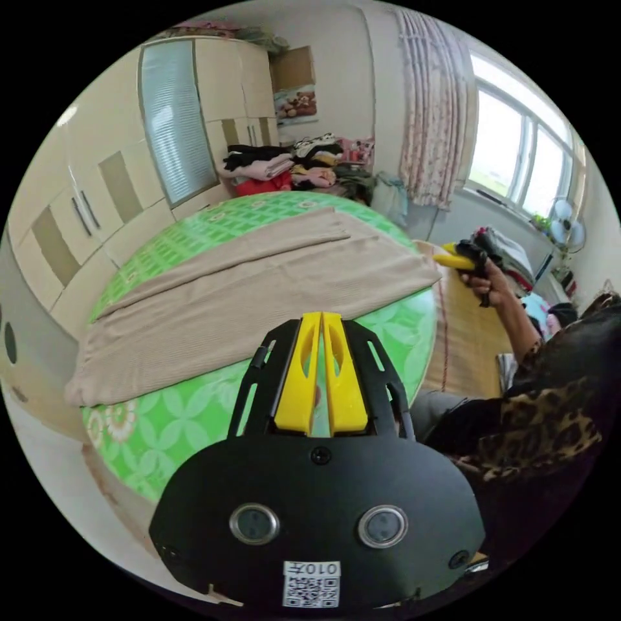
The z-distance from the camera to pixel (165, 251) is 524 millimetres.
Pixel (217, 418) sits 225 millimetres from the camera.
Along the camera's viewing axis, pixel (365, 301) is 316 millimetres out.
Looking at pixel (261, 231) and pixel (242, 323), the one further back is pixel (261, 231).
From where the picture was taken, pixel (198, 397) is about 242 millimetres away.
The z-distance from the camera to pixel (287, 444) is 49 millimetres.
